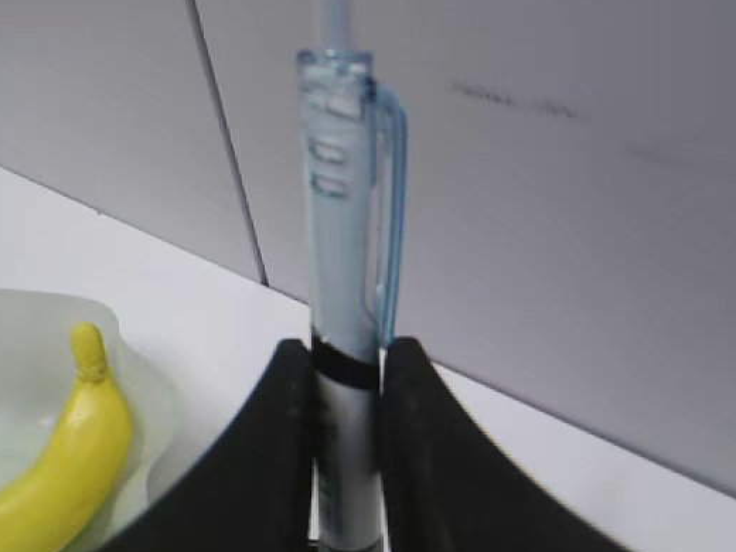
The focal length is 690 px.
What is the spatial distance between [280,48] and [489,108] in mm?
86

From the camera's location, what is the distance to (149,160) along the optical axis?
1.210 ft

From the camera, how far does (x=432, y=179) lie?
261mm

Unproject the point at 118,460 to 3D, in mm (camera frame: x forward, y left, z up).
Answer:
(283, 101, -74)

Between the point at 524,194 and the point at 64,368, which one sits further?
the point at 64,368

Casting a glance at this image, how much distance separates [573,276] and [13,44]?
31.3 cm

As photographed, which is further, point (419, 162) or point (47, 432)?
point (47, 432)

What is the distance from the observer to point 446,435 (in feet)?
0.288

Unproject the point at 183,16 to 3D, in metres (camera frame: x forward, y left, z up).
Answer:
(0.276, 0.075, 0.105)

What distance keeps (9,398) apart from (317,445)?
0.280m

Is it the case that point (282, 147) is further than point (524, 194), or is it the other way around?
point (282, 147)

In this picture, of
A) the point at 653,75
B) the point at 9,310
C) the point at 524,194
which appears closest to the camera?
the point at 653,75

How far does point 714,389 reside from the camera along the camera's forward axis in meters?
0.256

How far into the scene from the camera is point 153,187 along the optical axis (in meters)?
0.387

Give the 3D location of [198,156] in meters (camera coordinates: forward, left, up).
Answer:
(0.339, 0.083, 0.059)

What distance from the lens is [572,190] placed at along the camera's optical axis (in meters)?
0.230

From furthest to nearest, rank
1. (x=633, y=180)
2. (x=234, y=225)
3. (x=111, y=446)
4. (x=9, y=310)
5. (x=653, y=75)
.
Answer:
(x=234, y=225)
(x=9, y=310)
(x=111, y=446)
(x=633, y=180)
(x=653, y=75)

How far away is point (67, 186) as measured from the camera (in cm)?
44.8

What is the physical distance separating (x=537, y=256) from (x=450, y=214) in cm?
3.6

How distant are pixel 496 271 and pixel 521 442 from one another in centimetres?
8.6

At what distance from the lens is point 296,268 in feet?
1.180

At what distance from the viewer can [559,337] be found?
0.282 metres

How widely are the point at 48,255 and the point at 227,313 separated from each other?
130mm
